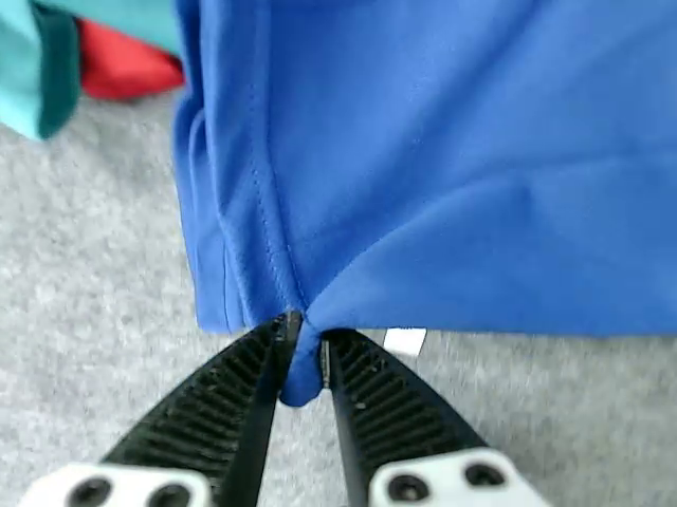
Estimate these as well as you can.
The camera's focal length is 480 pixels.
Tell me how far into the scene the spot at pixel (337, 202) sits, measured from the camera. 16.0 cm
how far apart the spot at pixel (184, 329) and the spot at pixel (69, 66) 10.0 cm
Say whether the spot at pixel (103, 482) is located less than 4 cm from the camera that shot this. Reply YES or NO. NO
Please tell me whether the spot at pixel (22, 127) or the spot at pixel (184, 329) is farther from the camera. the spot at pixel (184, 329)
